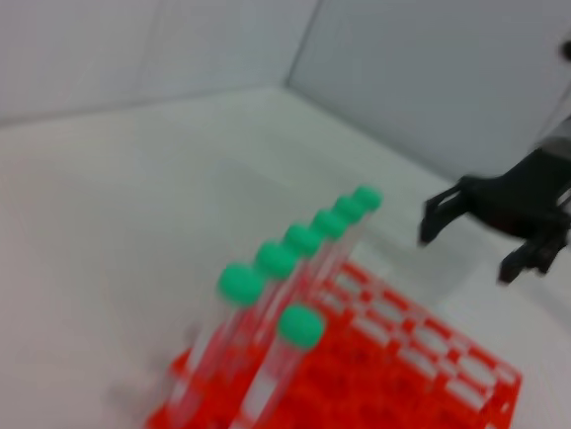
Input: So how much further back is the surface at (160, 203) than the surface at (198, 409), then, in millimetres?
Output: Approx. 205 millimetres.
Input: Quick one: how much further out is the surface at (235, 179) than the rack @ (397, 379), in millimetres?
Output: Approx. 228 millimetres.
Input: Please report the distance between the lens and the surface at (191, 114). Measure in millimetres.
Output: Approx. 725 millimetres.
